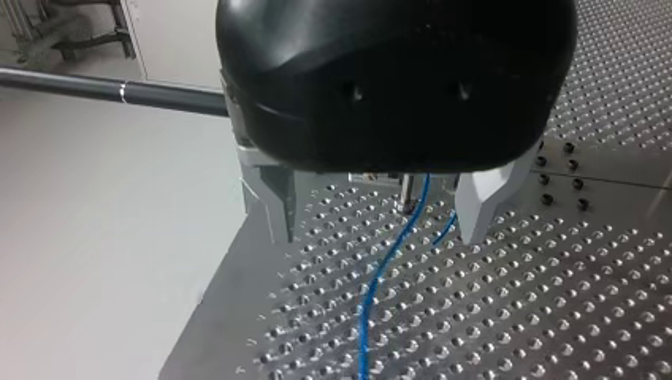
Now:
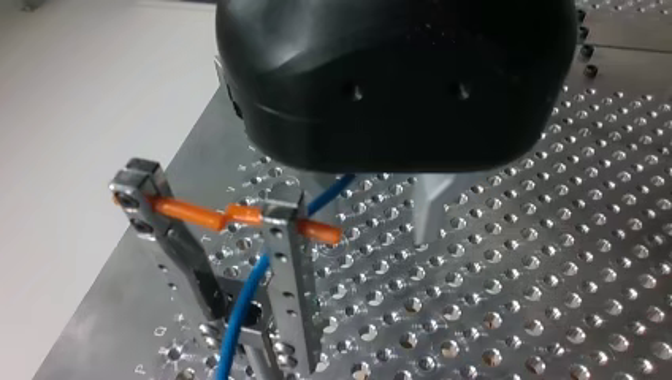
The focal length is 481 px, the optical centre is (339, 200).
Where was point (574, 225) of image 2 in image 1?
[578, 360]
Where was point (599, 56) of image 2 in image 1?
[589, 189]
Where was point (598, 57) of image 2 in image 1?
[588, 191]
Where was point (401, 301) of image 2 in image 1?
out of view
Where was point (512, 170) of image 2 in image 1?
[519, 302]
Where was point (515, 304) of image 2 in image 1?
out of view
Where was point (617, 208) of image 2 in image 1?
[614, 343]
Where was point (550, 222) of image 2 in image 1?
[556, 357]
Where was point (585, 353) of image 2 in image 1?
out of view
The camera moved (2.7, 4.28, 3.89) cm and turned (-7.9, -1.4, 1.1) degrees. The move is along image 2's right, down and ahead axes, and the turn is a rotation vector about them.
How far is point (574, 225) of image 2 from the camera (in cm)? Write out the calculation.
Same point in image 1: (578, 360)
Lens distortion: small
With the camera's turn undone = (578, 360) rotated by (7.9, 1.4, -1.1) degrees = (587, 286)
Shift in y = 286 - 225 = 61 px
Pixels from centre = 286 - 200 = 86 px
Depth = (focal length × move down - pixels from centre × move ahead) / shift = (481 × 4.28 - 86 × 3.89) / 61 = (2058.68 - 334.54) / 61 = 1724.14 / 61 = 28.3 cm
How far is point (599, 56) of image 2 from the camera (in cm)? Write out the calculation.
Same point in image 1: (589, 189)
Lens distortion: small
With the camera's turn undone = (589, 189) rotated by (7.9, 1.4, -1.1) degrees = (607, 116)
Shift in y = 116 - 56 = 60 px
Pixels from centre = 116 - 200 = -84 px
Depth = (focal length × move down - pixels from centre × move ahead) / shift = (481 × 4.28 - (-84) × 3.89) / 60 = (2058.68 - (-326.76)) / 60 = 2385.44 / 60 = 39.8 cm
